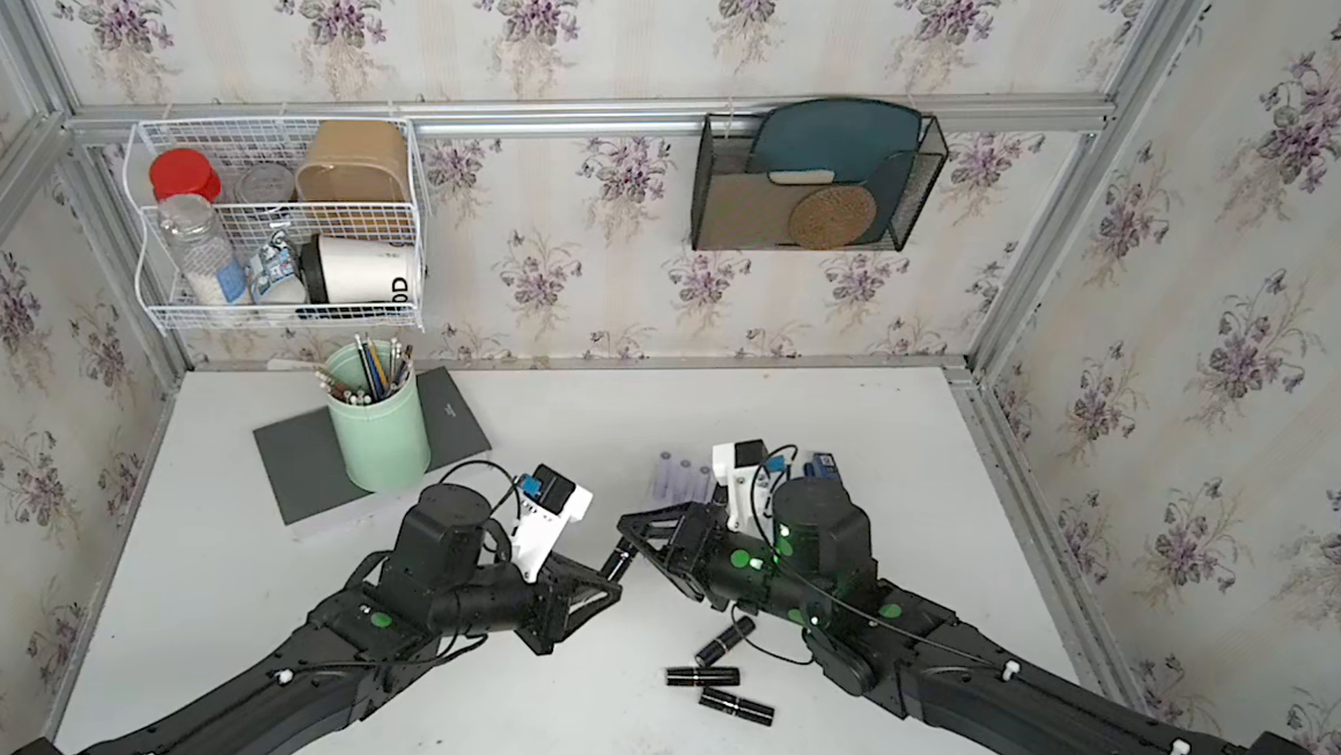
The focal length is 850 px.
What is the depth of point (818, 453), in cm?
109.3
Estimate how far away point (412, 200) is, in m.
0.924
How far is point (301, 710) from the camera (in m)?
0.526
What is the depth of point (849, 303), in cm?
121.5
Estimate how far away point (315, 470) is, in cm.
105.7
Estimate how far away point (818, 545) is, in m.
0.616
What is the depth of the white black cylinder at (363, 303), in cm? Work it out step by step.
Edge pixels: (309, 305), (417, 301)
True size ~ 11.9 cm
Size in pixels = sqrt((417 - 309)**2 + (305 - 301)**2) = 108 px
Distance from the camera = focal length * true size / size in pixels = 850 * 11.9 / 108 = 93.7 cm
